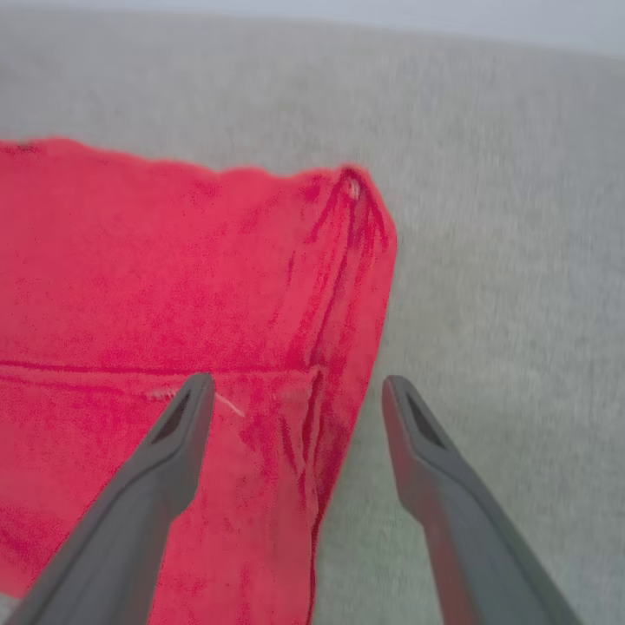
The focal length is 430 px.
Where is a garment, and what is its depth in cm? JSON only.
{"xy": [46, 274], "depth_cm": 21.2}
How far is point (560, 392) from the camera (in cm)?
17.1
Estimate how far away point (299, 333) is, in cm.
18.3
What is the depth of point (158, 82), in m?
0.254
